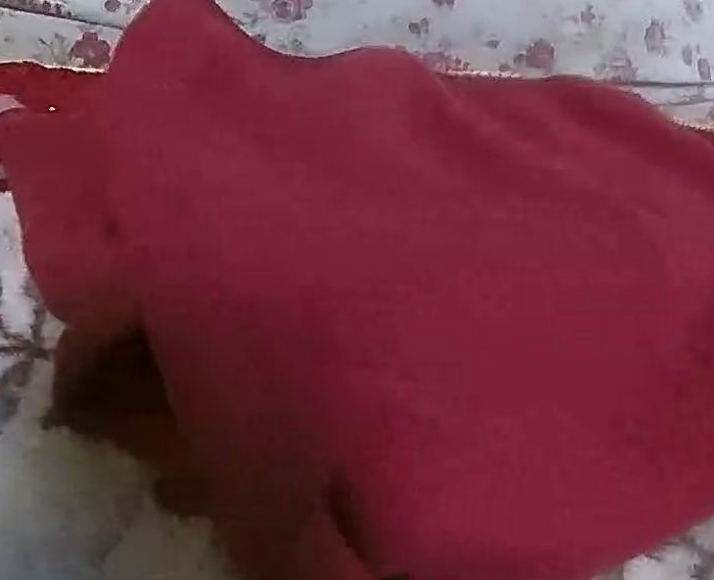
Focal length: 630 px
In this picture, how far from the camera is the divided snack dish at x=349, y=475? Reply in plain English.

I don't see the divided snack dish anywhere in the frame.

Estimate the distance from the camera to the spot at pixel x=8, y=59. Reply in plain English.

From where the picture was taken, the spot at pixel x=8, y=59 is about 30.5 centimeters away.

